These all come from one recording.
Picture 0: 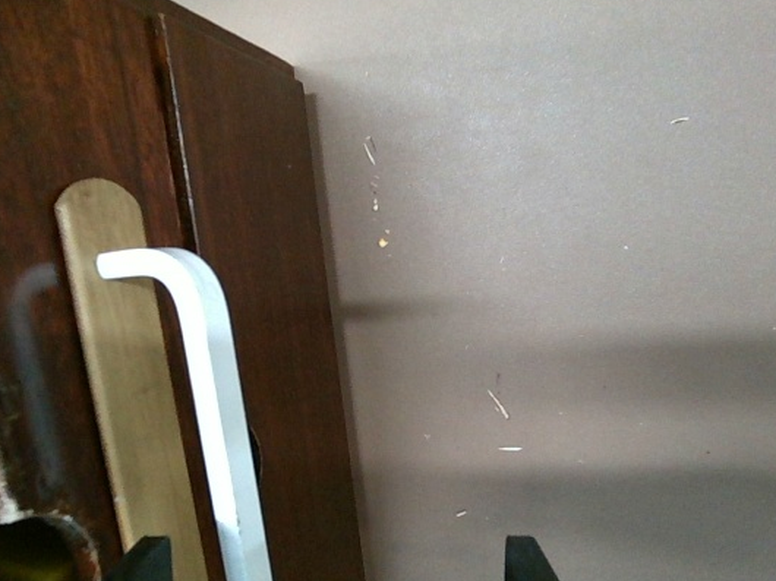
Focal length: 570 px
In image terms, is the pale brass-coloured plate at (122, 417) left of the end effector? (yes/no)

Yes.

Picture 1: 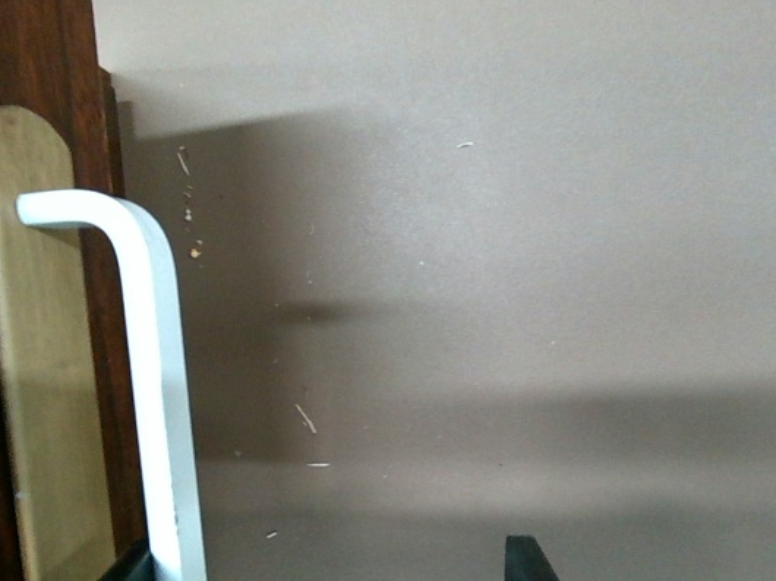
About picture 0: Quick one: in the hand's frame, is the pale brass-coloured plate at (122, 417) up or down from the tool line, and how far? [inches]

Up: 1.6 inches.

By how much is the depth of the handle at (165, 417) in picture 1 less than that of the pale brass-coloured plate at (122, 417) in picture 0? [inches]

1.0 inches.

